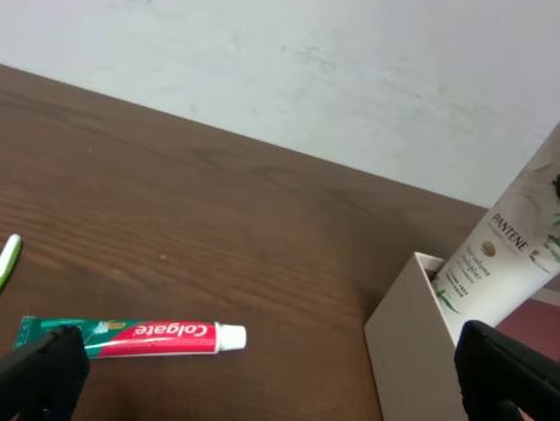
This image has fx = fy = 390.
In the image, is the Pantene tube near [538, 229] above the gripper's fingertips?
Yes.
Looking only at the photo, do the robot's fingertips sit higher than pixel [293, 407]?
Yes.
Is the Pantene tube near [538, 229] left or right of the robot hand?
The Pantene tube near [538, 229]? right.
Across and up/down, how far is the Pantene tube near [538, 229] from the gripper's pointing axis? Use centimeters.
It's 16.5 cm to the right and 4.2 cm down in the gripper's frame.
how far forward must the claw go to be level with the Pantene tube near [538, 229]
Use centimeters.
I'd say 13.0 cm.
